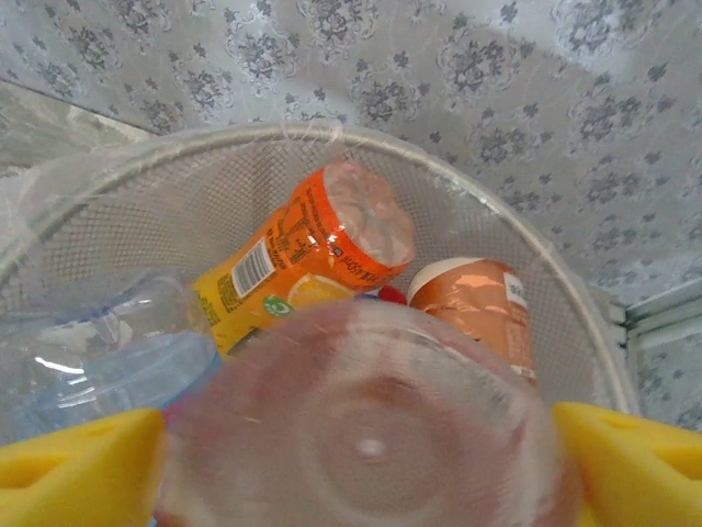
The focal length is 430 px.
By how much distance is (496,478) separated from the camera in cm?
8.1

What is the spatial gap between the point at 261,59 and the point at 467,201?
257 mm

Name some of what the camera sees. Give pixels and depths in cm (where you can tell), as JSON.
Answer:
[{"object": "clear plastic bottle", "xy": [368, 439]}, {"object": "orange-labelled bottle", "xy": [307, 258], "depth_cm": 18.7}]

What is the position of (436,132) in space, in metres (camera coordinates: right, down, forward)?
(0.079, -0.124, 0.403)

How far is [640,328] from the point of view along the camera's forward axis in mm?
560

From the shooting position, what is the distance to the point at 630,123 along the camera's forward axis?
1.126ft

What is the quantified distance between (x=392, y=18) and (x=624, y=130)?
21.0cm

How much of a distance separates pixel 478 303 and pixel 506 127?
0.25 metres

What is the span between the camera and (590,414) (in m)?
0.08

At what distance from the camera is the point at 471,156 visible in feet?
1.37

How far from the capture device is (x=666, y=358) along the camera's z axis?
53.2 cm

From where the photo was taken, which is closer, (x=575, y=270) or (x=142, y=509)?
(x=142, y=509)

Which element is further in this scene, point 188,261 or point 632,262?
point 632,262

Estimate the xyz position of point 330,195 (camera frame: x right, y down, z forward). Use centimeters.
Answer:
(-0.9, -2.9, 18.5)

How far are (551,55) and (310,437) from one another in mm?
333

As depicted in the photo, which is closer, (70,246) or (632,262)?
(70,246)

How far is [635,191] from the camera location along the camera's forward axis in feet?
1.32

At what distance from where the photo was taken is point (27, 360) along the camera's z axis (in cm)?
13.8
